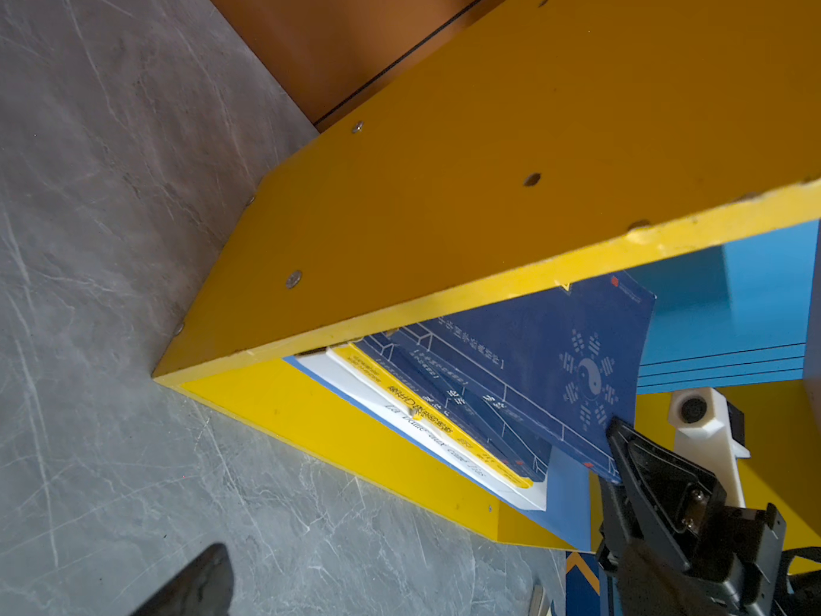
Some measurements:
### If the camera were rotated 180 degrees about its viewing axis, would the top navy book near (550, 357) appear to the right of the gripper?
no

### Which side of the top navy book near (550, 357) would you tap to send it away from the middle of the picture, right or left?
left

